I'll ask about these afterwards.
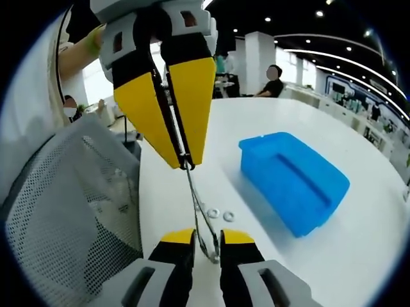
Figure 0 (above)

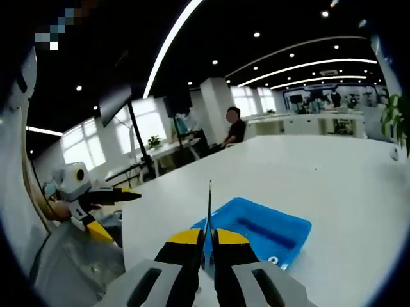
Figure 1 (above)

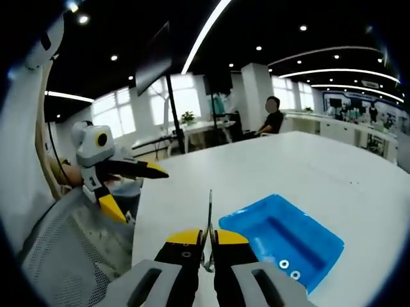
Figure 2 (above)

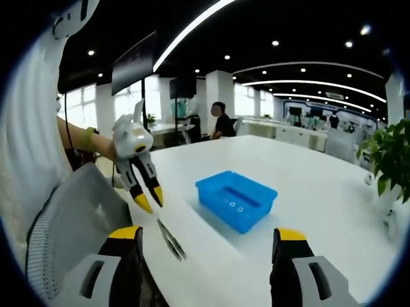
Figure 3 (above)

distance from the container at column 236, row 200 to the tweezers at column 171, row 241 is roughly 19.1 centimetres
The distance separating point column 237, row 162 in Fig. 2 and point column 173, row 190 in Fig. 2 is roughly 27.2 centimetres.
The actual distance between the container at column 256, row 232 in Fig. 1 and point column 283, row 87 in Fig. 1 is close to 670.2 centimetres.
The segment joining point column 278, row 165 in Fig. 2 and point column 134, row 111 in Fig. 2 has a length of 438.3 centimetres.
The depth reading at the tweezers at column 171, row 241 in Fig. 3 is 22.0 centimetres.
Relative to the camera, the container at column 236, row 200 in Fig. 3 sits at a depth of 33.4 centimetres.
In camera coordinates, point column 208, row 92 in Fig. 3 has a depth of 402.2 centimetres.
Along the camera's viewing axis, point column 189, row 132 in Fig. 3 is 262.5 centimetres out.
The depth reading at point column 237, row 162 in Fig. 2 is 52.7 centimetres.
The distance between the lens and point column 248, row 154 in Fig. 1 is 70.6 centimetres.
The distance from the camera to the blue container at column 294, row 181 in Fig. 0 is 19.5 centimetres.
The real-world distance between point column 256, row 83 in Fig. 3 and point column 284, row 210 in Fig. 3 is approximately 570.7 centimetres.
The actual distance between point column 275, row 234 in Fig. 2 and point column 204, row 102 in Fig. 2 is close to 444.1 centimetres.
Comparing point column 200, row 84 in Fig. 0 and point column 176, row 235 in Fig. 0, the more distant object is point column 176, row 235 in Fig. 0.
